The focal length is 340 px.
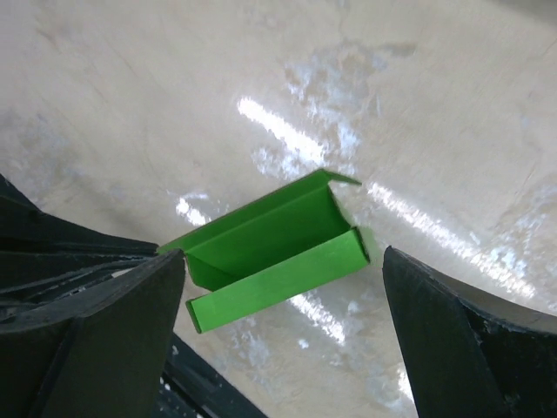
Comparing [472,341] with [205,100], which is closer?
[472,341]

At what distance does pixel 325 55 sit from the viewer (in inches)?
12.24

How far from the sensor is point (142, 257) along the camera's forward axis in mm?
226

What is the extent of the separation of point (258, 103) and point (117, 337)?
10.66 inches

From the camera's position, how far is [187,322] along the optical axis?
0.323m

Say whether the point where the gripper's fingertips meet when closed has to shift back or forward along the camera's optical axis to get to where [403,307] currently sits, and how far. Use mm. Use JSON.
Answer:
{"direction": "back", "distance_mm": 27}

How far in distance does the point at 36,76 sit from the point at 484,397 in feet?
1.634

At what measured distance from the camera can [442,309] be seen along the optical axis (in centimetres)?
9.2

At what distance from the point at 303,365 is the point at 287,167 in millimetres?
174

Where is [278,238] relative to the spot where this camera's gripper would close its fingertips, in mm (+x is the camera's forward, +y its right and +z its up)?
(118, -4, -1)

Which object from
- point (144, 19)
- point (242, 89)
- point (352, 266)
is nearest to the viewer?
point (352, 266)

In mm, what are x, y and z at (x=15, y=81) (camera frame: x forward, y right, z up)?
(397, -317, 156)

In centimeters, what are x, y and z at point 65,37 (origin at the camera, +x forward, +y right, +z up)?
(38.4, -25.0, 20.1)

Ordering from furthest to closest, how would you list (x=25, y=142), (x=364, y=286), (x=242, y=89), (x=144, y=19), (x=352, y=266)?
(x=25, y=142) > (x=144, y=19) > (x=242, y=89) > (x=364, y=286) > (x=352, y=266)

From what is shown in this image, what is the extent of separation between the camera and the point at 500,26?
278 millimetres

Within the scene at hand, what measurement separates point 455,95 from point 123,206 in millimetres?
328

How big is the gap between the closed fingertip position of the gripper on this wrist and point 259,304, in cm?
8.4

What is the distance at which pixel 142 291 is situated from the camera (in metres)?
0.105

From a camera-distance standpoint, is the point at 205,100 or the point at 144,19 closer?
the point at 205,100

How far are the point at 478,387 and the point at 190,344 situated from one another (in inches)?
11.47

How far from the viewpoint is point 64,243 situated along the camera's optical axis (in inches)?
7.41

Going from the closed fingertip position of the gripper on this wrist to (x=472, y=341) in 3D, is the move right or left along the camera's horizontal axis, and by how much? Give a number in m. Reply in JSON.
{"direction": "right", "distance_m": 0.044}

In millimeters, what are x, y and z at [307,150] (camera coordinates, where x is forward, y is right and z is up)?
(308, 20, 57)

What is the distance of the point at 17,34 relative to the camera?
40.2 centimetres

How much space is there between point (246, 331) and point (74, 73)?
338mm

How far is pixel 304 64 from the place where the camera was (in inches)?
12.40

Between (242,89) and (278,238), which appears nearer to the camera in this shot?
(278,238)
